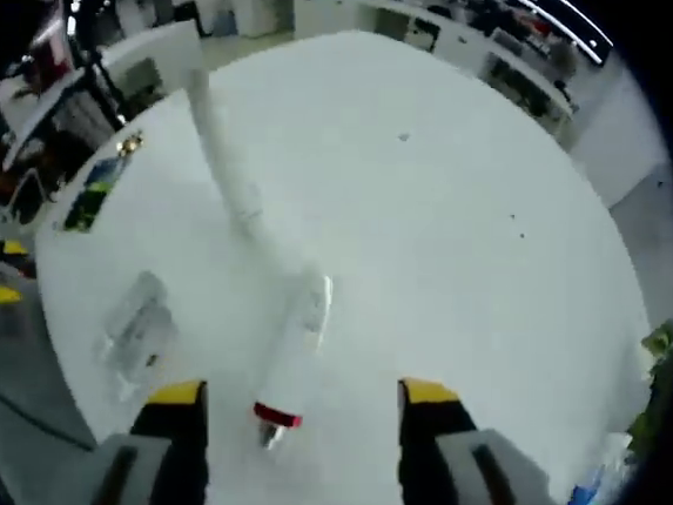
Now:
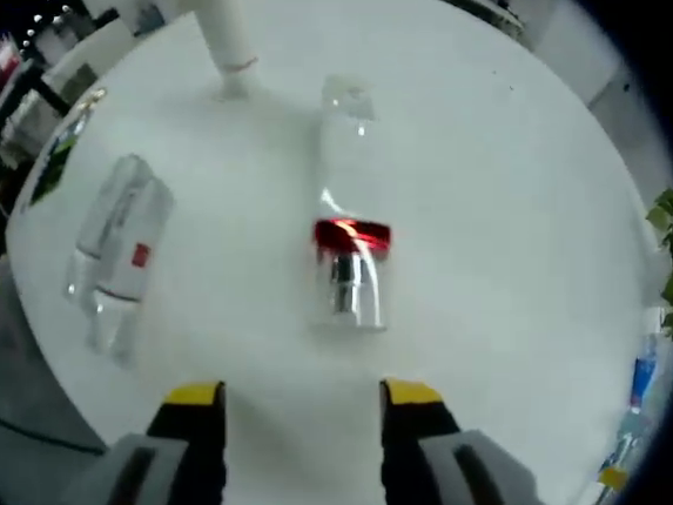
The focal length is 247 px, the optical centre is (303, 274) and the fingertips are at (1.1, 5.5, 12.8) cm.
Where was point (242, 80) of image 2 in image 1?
[249, 225]
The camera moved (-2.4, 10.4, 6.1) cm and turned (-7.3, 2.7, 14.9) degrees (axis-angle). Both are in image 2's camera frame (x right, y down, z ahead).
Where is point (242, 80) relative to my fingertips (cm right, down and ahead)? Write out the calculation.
Match in image 1: (249, 225)
Lens distortion: too large to triangulate
Depth: about 15.6 cm
Right of the camera: about -5.2 cm
Down from the camera: about -16.4 cm
Offset = (right, down, depth) - fingertips = (-5.2, -16.4, 15.6) - (1.1, 5.5, 12.8) = (-6.3, -21.9, 2.8) cm
Between the fingers? no
